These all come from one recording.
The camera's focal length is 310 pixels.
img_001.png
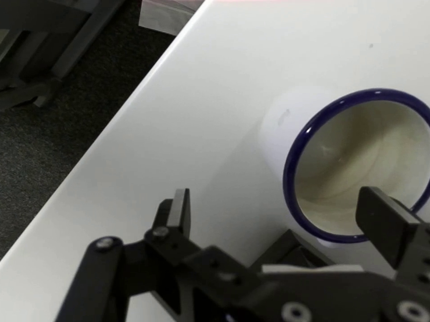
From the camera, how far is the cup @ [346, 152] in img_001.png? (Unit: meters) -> 0.246m
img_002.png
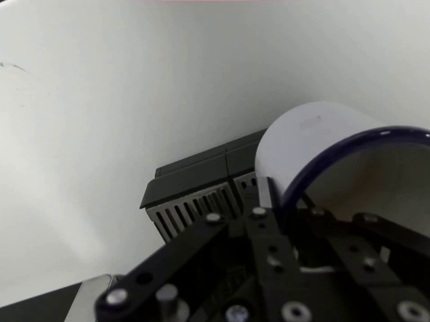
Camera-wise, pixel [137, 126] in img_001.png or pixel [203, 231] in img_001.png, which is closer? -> Pixel [137, 126] in img_001.png
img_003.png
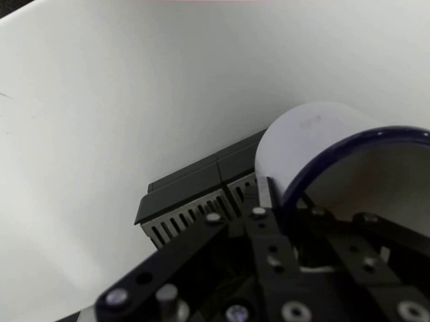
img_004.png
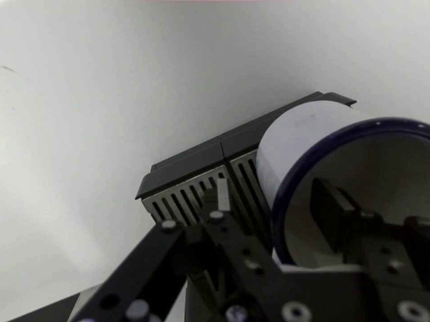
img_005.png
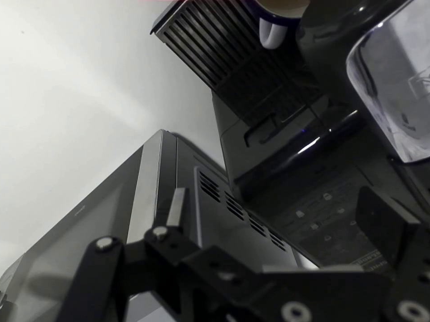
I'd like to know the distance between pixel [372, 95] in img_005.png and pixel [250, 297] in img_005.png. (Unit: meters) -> 0.125m
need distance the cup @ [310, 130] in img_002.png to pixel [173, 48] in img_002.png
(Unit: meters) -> 0.148m
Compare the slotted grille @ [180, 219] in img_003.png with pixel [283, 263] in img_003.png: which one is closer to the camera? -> Pixel [283, 263] in img_003.png
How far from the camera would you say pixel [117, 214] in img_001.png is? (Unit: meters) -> 0.252m
